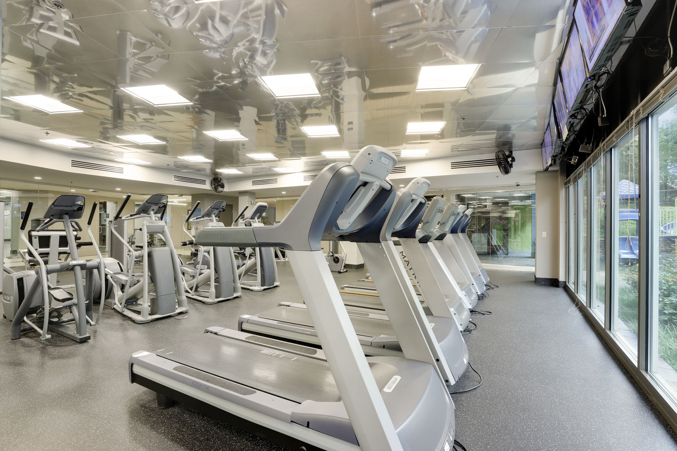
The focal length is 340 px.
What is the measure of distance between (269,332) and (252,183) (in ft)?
27.1

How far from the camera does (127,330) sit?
12.6ft

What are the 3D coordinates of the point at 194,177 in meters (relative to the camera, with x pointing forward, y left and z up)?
(10.35, 4.41, 1.48)

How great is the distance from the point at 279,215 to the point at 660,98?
13.0 m

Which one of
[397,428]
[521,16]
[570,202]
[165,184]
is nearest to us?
[397,428]

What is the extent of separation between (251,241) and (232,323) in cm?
309

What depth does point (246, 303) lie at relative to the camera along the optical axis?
527cm

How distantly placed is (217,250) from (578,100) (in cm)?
484

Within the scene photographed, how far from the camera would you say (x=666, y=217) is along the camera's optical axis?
2.29 meters

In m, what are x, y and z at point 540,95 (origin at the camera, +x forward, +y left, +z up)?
(4.36, -2.60, 1.67)

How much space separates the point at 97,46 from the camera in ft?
10.6

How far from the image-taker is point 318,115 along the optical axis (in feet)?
16.9

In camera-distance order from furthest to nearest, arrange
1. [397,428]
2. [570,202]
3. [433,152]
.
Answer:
[433,152]
[570,202]
[397,428]

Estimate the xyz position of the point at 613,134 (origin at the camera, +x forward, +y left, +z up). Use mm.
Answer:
(3135, -2540, 845)

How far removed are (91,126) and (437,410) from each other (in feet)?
21.7

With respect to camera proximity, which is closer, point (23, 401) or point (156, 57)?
point (23, 401)

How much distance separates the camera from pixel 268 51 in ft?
11.0

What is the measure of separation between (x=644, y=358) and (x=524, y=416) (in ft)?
3.71

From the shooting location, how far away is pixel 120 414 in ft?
7.05

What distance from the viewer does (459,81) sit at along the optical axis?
13.1ft

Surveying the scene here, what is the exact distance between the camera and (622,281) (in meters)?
3.44

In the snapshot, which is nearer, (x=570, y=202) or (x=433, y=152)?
(x=570, y=202)

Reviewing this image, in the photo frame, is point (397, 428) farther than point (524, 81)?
No
